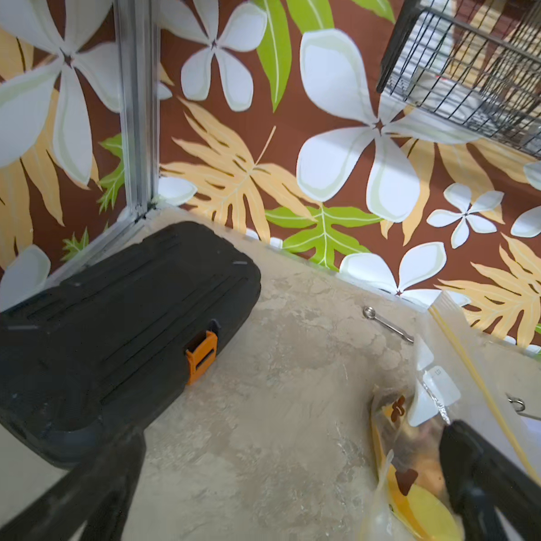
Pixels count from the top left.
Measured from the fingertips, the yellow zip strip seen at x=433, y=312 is 7.6 in away.
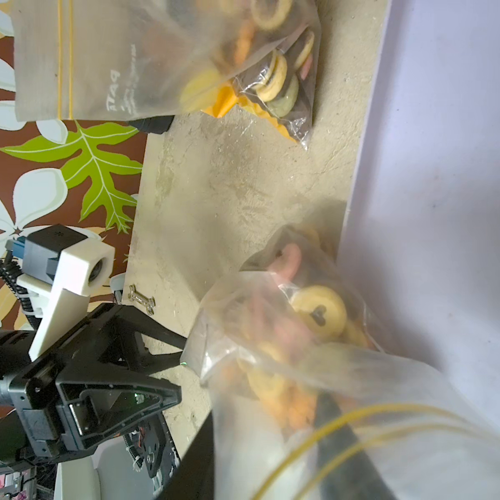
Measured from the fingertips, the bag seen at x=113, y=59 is 7.7 in away.
